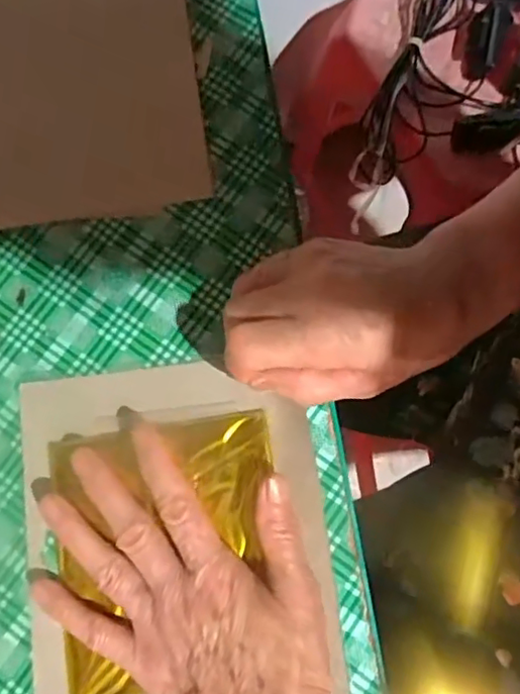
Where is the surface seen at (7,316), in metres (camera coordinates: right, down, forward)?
(-0.150, -0.018, 0.353)

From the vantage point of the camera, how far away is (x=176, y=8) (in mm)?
393

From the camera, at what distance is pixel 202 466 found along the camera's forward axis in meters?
0.332

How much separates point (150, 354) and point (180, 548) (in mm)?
111

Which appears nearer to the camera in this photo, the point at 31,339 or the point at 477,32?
the point at 31,339

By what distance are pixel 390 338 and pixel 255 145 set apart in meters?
0.161

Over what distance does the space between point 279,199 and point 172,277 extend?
0.081 meters

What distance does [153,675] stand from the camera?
0.970 ft

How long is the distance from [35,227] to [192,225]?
95mm

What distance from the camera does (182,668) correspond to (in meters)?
0.286

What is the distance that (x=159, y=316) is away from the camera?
1.156 feet

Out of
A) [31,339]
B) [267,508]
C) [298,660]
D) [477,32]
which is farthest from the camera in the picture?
[477,32]

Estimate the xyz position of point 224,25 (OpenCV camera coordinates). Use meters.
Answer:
(-0.023, -0.206, 0.386)

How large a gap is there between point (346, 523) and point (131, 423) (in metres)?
0.133

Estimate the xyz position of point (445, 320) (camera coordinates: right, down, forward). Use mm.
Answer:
(91, -13, 296)

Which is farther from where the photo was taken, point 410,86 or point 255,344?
point 410,86

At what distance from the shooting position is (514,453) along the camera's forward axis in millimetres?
337

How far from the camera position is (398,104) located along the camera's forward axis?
0.642m

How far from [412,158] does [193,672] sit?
0.554 meters

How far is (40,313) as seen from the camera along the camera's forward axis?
0.354 metres

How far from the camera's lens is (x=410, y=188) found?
681 millimetres

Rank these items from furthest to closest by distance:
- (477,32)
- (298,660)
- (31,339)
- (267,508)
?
(477,32) → (31,339) → (267,508) → (298,660)
